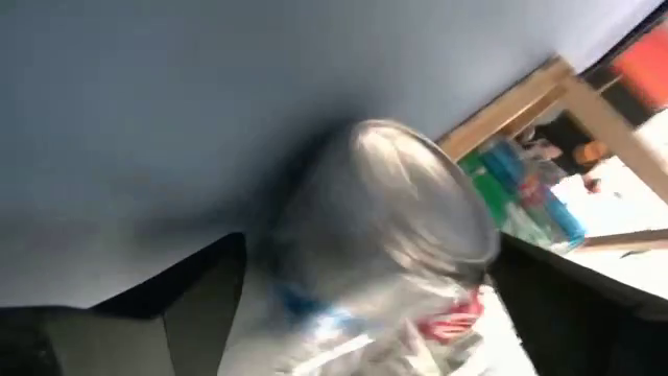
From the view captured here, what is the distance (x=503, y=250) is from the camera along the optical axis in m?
0.097

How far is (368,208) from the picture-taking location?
0.089 metres

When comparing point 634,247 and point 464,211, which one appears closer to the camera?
point 464,211

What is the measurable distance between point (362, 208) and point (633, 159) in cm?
26.0

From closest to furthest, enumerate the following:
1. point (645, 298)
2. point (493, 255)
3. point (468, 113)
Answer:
point (645, 298), point (493, 255), point (468, 113)

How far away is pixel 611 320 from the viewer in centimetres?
6.4

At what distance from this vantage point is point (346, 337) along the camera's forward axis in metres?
0.103

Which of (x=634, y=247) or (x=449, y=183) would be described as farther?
(x=634, y=247)

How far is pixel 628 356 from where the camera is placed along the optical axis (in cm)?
6.0

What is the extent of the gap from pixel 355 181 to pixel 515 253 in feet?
0.155

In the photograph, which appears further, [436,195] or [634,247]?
[634,247]

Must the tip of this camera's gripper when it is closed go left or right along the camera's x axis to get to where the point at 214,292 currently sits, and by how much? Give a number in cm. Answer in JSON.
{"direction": "left", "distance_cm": 4.1}

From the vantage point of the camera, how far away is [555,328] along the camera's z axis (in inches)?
3.04

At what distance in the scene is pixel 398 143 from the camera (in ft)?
0.363

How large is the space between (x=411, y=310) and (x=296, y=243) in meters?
0.040

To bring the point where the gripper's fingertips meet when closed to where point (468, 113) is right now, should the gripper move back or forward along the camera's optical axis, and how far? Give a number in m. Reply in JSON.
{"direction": "forward", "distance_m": 0.132}

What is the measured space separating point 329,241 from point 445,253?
0.032 meters

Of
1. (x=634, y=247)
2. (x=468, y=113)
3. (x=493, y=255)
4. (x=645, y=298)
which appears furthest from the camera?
(x=634, y=247)

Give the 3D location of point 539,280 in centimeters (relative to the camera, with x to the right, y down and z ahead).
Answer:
(4.9, 2.2, 8.2)

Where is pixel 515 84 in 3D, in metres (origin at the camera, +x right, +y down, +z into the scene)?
(0.129, -0.078, 0.246)

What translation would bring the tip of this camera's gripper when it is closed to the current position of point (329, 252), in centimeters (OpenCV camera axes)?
(-1.3, -0.1, -1.0)

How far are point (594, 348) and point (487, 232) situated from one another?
3.9 centimetres

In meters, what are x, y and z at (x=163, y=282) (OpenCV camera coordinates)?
(-0.037, 0.019, 0.070)

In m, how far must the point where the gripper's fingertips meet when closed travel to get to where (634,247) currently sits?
0.295

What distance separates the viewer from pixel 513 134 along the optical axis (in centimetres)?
30.6

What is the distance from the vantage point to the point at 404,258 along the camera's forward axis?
8.6cm

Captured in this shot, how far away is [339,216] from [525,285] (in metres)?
0.052
